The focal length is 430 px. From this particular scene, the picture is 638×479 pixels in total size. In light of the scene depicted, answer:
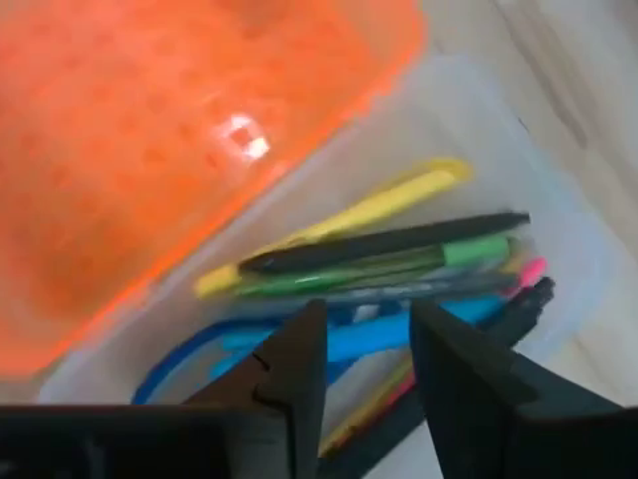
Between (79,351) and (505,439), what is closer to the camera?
(505,439)

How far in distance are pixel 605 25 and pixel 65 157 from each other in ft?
0.978

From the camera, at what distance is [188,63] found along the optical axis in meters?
0.193

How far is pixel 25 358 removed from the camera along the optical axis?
0.152m

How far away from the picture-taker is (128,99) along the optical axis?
187 mm

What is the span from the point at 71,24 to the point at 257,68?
79mm

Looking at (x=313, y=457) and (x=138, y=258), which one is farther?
(x=138, y=258)

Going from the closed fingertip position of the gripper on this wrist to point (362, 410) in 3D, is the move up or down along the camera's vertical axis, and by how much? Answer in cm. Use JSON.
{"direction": "down", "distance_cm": 6.0}

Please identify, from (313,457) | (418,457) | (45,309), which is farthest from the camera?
(418,457)

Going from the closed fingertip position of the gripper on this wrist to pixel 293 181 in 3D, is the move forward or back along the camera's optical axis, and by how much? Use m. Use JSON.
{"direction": "forward", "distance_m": 0.085}

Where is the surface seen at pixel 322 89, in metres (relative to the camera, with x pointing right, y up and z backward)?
(0.002, 0.070, -0.203)

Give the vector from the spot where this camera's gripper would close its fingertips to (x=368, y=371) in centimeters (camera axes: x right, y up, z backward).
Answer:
(1.0, -4.3, -9.3)

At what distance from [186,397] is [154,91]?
0.132 m

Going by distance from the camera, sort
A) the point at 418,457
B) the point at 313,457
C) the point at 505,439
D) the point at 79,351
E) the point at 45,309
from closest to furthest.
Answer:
the point at 505,439 → the point at 313,457 → the point at 79,351 → the point at 45,309 → the point at 418,457

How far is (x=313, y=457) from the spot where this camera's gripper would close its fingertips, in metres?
0.038

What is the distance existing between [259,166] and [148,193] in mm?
49

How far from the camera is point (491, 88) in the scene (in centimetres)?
22.7

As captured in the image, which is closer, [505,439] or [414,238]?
[505,439]

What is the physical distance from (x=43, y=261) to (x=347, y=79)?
0.505ft

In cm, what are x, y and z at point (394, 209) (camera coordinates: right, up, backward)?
(3.5, 1.4, -19.9)

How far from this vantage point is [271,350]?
0.250 feet

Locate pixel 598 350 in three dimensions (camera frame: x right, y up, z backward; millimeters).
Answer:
(158, -63, -237)

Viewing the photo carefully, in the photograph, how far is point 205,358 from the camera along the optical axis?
18.3 centimetres

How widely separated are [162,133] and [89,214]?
4.6 cm

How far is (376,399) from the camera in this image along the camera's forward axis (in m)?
0.200

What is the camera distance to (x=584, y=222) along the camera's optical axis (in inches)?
9.42

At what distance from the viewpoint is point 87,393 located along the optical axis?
18.1 centimetres
